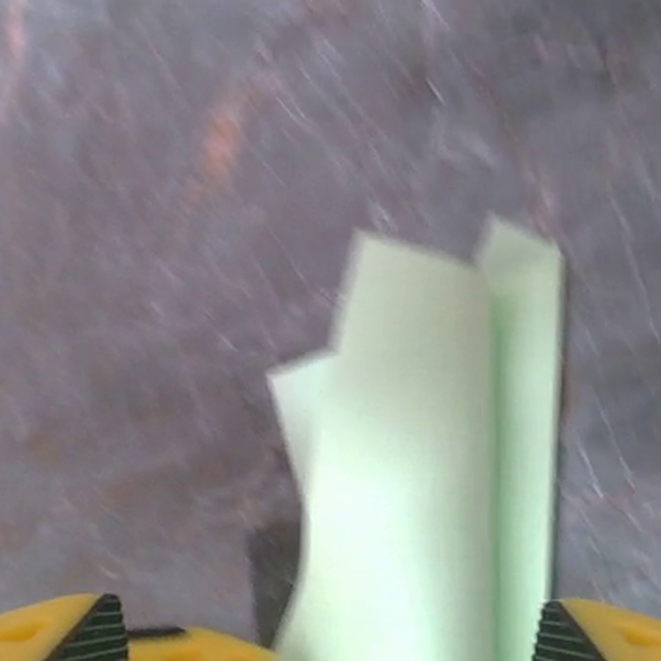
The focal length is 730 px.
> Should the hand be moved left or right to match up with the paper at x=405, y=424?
right
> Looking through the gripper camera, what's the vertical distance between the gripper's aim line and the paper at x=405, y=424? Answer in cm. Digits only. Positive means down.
-0.7
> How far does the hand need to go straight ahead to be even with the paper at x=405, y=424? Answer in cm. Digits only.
3.9
